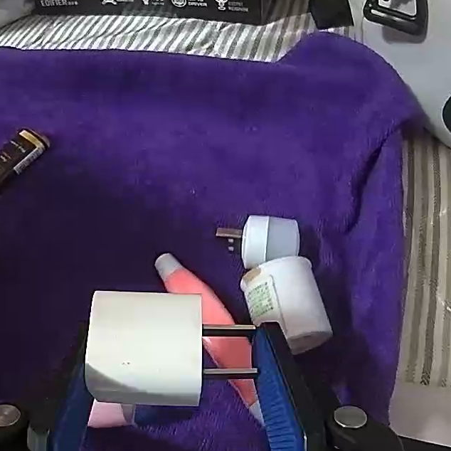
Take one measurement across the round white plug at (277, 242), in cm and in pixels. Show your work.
Real span ~ 2.5 cm
Opposite edges: (240, 242), (300, 242)
Apparent span = 300 - 240 = 60 px
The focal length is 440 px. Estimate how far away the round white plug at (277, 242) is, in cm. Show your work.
Distance from the camera = focal length * real span / apparent span = 440 * 2.5 / 60 = 18.3 cm
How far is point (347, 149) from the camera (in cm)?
19.8
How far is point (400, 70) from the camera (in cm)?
20.4
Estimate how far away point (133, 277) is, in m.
0.198
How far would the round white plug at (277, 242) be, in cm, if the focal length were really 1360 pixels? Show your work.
Distance from the camera = focal length * real span / apparent span = 1360 * 2.5 / 60 = 56.7 cm
